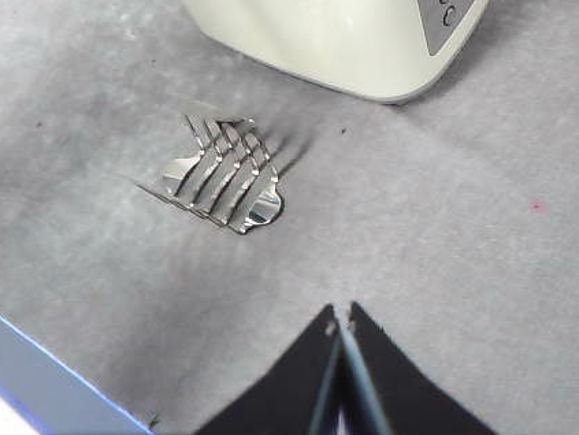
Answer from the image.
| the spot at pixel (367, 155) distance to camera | 0.463 meters. |
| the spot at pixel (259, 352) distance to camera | 0.423 meters. |
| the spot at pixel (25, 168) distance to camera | 0.577 meters. |
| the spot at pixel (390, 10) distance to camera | 0.375 meters. |
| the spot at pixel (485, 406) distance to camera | 0.357 meters. |
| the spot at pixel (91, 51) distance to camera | 0.623 meters. |
